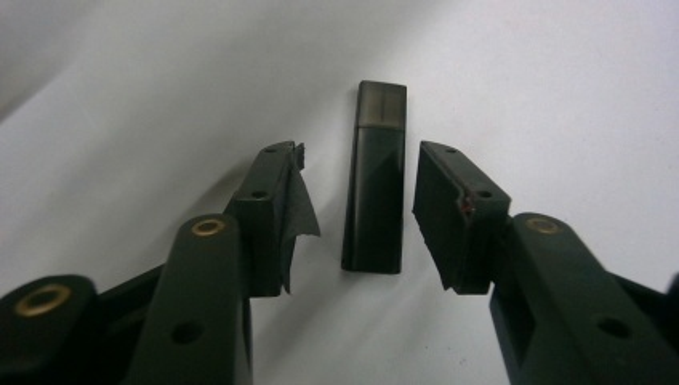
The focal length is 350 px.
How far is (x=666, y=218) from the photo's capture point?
0.130m

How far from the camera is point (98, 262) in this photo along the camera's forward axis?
0.106 meters

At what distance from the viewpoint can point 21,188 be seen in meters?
0.106

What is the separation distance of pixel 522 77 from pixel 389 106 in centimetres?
5.6

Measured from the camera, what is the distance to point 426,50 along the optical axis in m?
0.126

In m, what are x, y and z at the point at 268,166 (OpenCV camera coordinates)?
(-0.018, -0.007, 0.089)

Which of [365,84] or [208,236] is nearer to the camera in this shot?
[208,236]

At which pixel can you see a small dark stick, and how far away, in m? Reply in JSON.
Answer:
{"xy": [373, 185], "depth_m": 0.110}

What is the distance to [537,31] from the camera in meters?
0.132

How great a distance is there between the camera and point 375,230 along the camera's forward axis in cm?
10.8

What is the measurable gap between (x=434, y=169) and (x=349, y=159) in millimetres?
34

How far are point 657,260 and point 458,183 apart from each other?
10.5 centimetres

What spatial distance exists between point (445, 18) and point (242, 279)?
0.385 ft

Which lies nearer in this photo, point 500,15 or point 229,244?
point 229,244

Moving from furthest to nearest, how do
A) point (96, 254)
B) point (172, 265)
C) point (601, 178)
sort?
point (601, 178) > point (96, 254) > point (172, 265)

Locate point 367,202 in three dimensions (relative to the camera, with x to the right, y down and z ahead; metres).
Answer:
(0.009, 0.003, 0.109)

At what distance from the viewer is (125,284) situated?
0.066 meters

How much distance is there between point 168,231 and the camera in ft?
0.359
